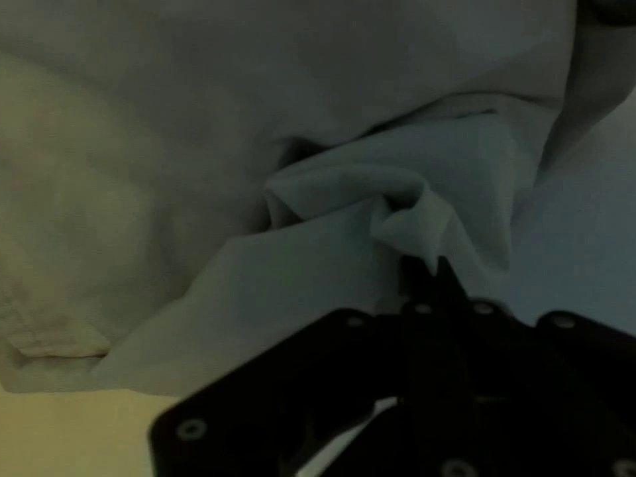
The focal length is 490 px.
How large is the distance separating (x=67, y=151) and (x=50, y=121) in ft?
0.04

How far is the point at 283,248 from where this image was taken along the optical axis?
0.575 ft

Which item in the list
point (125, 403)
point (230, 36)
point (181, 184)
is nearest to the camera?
point (230, 36)

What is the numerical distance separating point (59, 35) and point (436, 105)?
0.415ft

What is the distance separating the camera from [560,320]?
0.12m

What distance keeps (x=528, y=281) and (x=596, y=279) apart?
3.1 centimetres

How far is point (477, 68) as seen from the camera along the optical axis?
0.564 feet

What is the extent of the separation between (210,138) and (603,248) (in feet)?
0.63

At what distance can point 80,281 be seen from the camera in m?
0.20

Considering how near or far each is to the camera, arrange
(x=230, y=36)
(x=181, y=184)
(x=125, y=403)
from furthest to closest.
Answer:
(x=125, y=403), (x=181, y=184), (x=230, y=36)

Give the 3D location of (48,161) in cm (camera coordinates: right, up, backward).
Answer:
(-9.7, 2.8, -17.9)

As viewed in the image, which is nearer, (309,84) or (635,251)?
(309,84)

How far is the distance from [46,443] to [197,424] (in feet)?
1.12

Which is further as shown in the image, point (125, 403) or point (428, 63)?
point (125, 403)

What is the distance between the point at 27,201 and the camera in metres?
0.18

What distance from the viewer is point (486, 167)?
0.569 feet

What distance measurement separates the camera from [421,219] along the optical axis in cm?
16.0

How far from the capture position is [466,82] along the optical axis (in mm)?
175

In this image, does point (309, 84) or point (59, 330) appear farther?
point (59, 330)

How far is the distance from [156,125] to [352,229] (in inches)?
3.05

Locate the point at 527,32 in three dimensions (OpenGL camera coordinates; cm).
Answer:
(7.4, 7.3, -17.1)

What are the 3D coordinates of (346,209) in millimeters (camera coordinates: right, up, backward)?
(10, 10, -172)

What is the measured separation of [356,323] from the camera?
0.12 m
